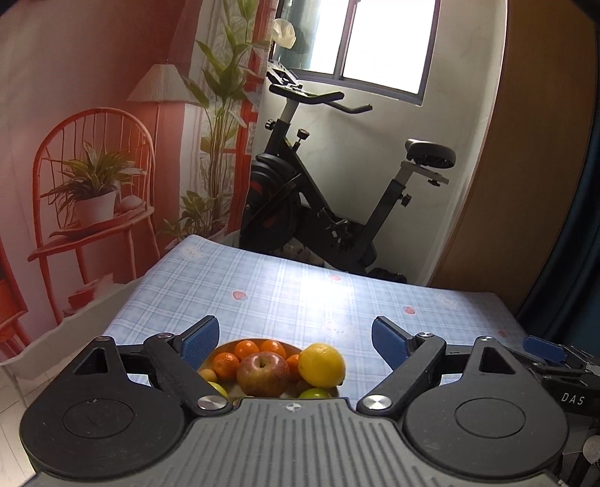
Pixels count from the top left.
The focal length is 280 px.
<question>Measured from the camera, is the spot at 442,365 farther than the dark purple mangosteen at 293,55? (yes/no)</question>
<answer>Not in frame.</answer>
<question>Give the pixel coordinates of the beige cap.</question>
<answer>Not in view.</answer>
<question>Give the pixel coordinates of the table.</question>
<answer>300,300</answer>
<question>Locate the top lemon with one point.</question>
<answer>321,365</answer>
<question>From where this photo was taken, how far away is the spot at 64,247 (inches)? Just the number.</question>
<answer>23.4</answer>
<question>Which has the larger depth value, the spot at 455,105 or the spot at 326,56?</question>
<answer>spot at 326,56</answer>
